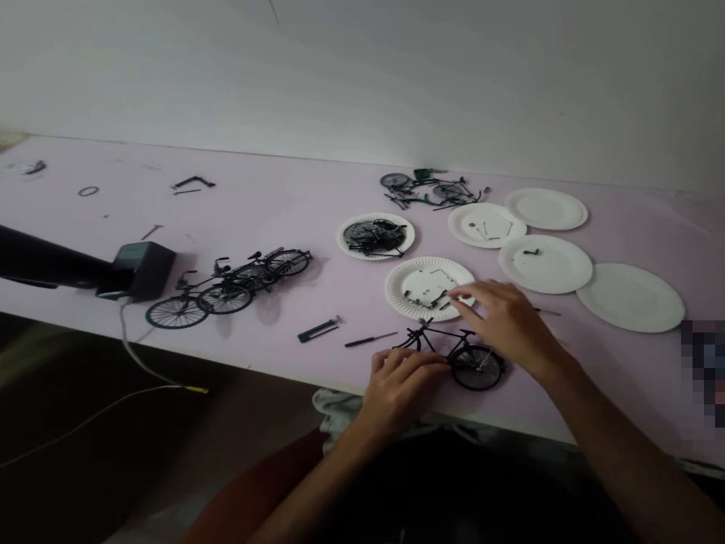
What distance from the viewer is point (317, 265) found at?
0.467m

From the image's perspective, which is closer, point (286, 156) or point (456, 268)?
point (456, 268)

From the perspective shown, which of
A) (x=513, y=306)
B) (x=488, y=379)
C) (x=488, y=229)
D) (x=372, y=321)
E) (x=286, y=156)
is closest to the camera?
(x=513, y=306)

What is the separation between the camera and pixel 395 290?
399mm

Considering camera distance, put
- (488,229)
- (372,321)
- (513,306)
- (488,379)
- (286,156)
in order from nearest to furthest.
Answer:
(513,306), (488,379), (372,321), (488,229), (286,156)

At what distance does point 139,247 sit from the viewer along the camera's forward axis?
51.0 cm

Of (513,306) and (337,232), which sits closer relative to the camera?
(513,306)

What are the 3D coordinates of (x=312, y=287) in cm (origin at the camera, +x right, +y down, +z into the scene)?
(-8.5, 3.5, 44.4)

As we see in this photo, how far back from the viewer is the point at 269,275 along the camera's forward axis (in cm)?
44.2

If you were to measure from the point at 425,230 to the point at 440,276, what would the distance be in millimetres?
136

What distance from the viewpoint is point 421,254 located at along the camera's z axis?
0.433 metres

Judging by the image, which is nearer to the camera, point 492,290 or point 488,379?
point 492,290

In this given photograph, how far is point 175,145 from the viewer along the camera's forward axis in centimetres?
81.5

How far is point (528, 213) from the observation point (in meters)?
0.443

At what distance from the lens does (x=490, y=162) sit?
539 millimetres

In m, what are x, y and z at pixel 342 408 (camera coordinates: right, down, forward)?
(-0.035, 0.342, 0.475)

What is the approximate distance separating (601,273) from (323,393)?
1.979 feet

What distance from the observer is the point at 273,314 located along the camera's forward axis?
42.9 cm

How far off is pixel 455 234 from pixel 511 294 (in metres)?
0.248

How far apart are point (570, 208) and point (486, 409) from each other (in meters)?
0.514

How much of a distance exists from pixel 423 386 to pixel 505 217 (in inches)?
17.11

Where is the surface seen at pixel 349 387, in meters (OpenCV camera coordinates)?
(-0.015, 0.206, 0.336)

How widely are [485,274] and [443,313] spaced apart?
4.92 inches
